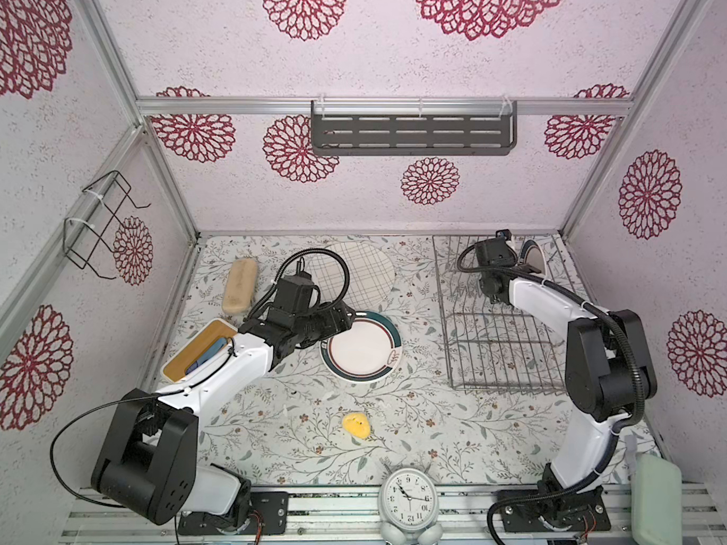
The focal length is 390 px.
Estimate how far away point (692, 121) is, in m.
0.809
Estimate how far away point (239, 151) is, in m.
1.053
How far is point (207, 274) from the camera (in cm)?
114.0
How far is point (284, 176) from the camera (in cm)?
111.9
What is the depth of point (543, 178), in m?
1.142
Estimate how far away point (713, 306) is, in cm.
77.1
